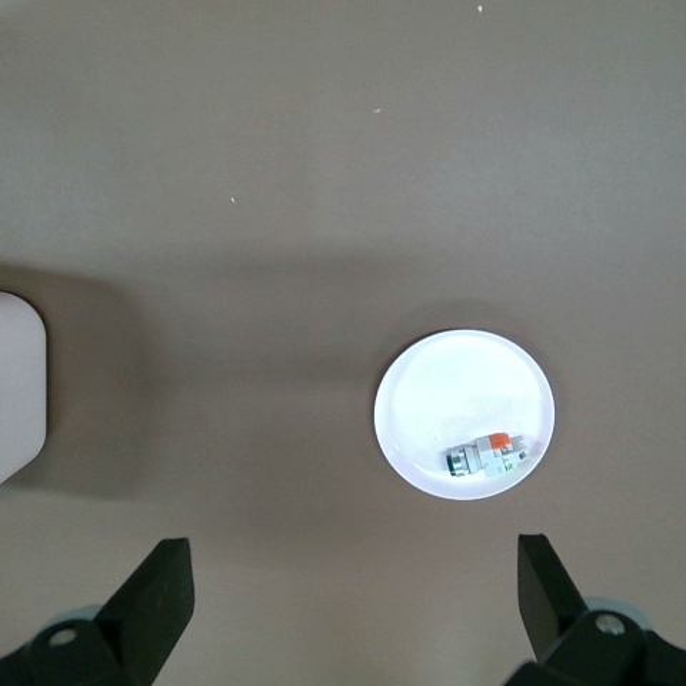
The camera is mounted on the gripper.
the plate located at (463, 385) distance from fingertips:
17 in
